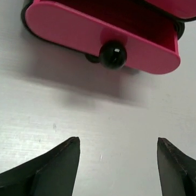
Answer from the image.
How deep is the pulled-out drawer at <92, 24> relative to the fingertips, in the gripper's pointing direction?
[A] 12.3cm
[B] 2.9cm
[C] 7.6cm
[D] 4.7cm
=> [A] 12.3cm
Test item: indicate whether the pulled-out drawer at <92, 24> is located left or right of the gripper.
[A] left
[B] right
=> [A] left
